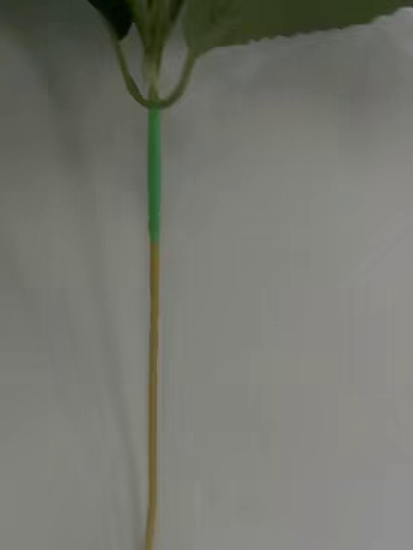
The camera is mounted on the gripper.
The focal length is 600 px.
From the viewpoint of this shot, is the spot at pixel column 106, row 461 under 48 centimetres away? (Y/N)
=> Y.
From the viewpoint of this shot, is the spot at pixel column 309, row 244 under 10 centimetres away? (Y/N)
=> N.
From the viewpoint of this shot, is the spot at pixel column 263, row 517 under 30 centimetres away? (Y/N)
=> Y.
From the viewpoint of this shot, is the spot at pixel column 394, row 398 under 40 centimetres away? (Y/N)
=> Y.
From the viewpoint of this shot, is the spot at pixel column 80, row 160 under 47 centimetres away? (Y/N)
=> Y.
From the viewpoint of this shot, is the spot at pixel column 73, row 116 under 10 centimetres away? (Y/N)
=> N.
